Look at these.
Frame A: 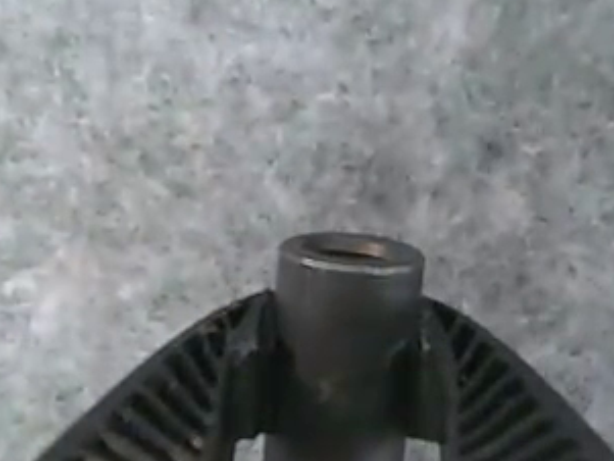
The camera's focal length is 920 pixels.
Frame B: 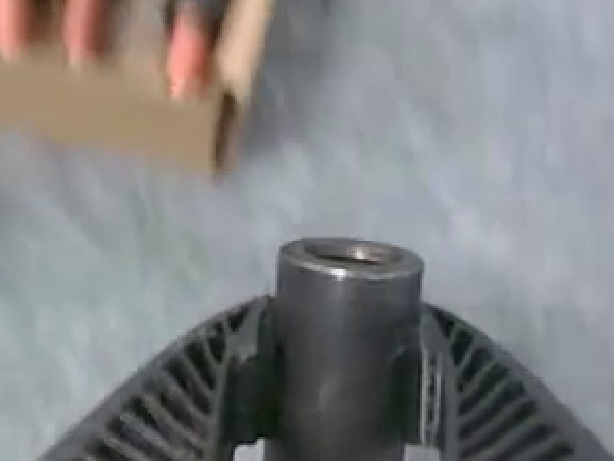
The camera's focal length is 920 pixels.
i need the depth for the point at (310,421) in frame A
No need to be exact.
~12 centimetres
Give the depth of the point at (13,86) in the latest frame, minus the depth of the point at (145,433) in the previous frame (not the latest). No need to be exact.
11 centimetres
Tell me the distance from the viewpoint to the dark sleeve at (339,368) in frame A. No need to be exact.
~12 centimetres
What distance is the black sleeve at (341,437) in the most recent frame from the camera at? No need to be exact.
~12 centimetres
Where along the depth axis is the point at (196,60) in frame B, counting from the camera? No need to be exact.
~22 centimetres
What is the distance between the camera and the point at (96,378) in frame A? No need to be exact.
~14 centimetres
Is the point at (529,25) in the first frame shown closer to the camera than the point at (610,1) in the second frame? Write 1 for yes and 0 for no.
1
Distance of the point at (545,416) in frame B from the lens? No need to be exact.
~10 centimetres
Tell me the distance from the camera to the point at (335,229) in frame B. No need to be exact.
~22 centimetres
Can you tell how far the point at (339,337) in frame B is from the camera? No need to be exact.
~12 centimetres
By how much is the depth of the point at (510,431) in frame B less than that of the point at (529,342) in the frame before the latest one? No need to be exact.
4 centimetres
